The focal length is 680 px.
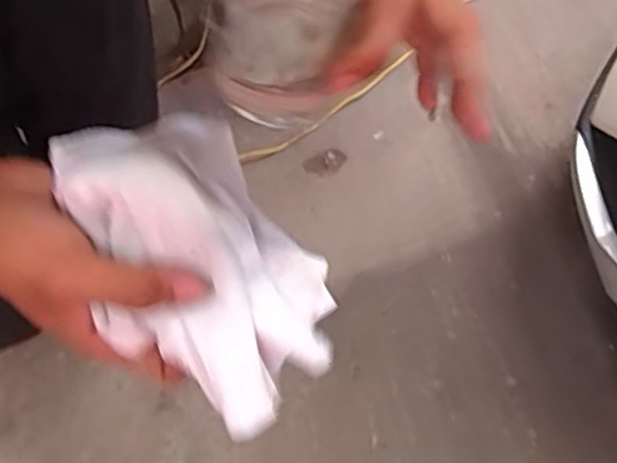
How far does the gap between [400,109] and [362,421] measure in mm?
573

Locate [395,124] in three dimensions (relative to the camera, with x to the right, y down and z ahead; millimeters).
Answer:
(162, -199, 1273)

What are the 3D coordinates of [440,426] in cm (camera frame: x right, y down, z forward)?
(21.8, 32.2, 113.1)

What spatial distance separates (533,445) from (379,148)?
571 millimetres

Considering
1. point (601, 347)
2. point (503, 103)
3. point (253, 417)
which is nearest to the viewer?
point (253, 417)

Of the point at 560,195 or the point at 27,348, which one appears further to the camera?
the point at 560,195

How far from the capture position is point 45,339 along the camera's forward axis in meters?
1.079

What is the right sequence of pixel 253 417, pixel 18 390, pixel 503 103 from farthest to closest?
pixel 503 103
pixel 18 390
pixel 253 417

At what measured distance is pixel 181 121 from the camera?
1.189ft

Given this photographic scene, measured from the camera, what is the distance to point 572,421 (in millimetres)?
1138

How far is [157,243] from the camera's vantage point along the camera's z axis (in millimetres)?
300

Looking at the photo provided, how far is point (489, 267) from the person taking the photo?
122.2 centimetres

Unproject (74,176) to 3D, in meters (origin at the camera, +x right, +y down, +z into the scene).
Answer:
(-0.103, -0.024, 0.295)

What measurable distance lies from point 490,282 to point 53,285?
40.38 inches

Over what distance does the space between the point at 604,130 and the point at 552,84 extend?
44.0 centimetres

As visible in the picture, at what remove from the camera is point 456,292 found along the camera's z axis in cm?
120.2

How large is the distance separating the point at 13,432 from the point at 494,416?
0.770 meters

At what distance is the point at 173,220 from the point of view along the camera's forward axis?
29.6 centimetres

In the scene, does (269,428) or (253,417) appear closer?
(253,417)

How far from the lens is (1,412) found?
3.355 feet

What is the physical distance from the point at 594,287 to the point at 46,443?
3.118ft

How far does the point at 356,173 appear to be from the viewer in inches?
48.90
